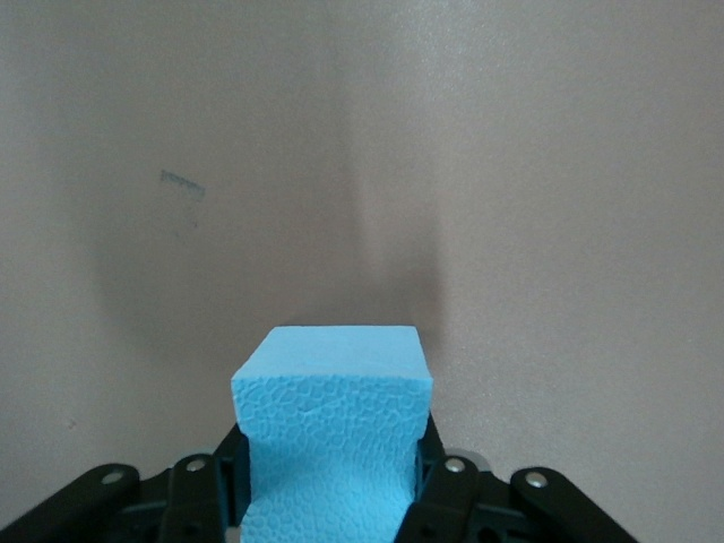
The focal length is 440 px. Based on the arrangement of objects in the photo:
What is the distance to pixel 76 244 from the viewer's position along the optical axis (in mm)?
187

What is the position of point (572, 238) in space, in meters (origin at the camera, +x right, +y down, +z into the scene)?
(0.084, -0.016, 0.178)

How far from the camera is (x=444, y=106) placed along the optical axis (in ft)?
0.570

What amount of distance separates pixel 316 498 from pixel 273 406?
31mm

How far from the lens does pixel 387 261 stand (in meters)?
0.182

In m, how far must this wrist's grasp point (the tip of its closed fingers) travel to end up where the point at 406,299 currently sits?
0.062

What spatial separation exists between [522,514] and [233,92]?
0.176m

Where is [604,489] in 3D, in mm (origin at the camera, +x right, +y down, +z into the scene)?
(104, 93, 189)

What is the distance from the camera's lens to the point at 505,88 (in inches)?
6.76

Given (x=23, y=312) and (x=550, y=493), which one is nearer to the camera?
(x=550, y=493)

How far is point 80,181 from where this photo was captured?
0.184 metres

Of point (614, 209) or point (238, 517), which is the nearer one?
point (238, 517)

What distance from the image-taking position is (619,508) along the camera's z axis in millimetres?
190

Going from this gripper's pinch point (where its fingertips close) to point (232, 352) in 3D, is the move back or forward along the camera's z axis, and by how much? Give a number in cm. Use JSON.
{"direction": "forward", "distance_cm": 2.5}

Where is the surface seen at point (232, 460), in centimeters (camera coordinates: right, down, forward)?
(-3.6, 5.1, 11.9)

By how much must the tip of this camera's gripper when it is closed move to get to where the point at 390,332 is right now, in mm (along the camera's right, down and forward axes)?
(20, -40, 10)

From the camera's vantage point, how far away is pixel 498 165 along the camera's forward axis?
17.6cm

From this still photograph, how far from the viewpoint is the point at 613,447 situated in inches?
7.34

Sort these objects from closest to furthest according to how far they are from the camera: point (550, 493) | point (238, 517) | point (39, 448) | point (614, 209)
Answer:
point (550, 493) < point (238, 517) < point (614, 209) < point (39, 448)

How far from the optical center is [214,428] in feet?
0.634

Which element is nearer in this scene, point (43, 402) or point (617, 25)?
point (617, 25)

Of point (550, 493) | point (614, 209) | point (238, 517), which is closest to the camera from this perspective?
point (550, 493)

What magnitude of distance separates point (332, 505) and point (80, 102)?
184 mm

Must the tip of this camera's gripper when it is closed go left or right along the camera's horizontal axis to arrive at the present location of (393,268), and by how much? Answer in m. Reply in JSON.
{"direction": "right", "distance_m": 0.022}

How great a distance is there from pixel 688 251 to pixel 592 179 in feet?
0.163

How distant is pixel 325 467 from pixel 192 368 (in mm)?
89

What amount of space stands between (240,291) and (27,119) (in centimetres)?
11.4
